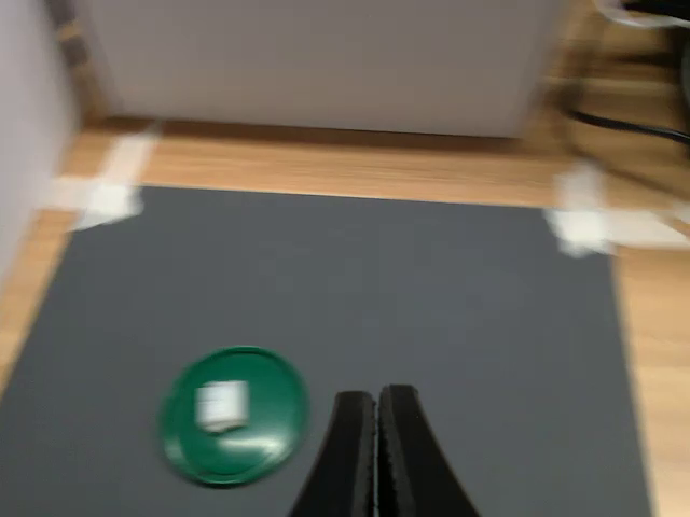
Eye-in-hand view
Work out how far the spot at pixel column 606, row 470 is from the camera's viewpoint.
About 38.6 cm.
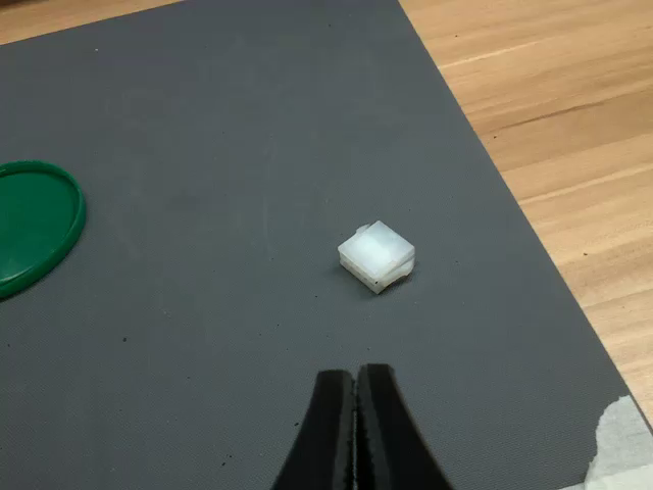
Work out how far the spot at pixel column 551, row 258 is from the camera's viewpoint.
About 26.7 cm.
